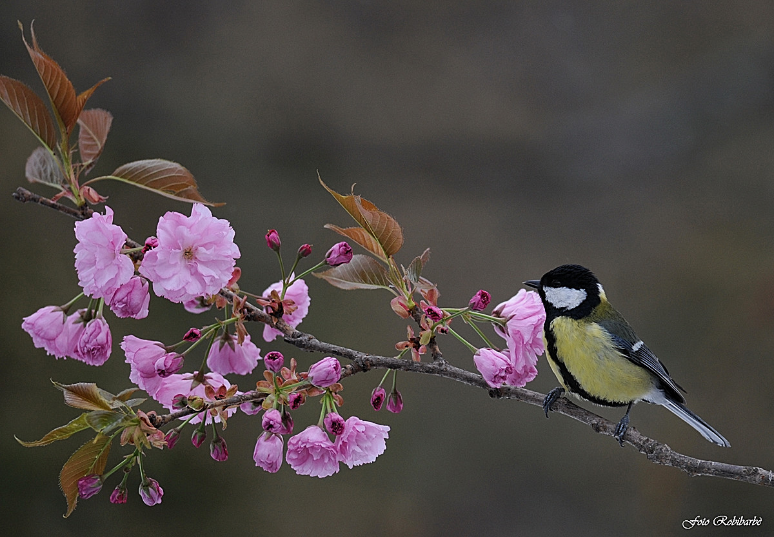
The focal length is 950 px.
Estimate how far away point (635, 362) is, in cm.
50.2
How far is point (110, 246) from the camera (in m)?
0.380
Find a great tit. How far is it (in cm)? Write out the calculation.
Location: (603, 352)
Endpoints: (535, 281), (725, 446)
Size in the image = √((725 − 535)² + (446 − 281)²) = 252 px
True size ≈ 13.3 cm
Distance = focal length × true size / size in the image = 950 × 13.3 / 252 = 50.1 cm
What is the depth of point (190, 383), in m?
0.419
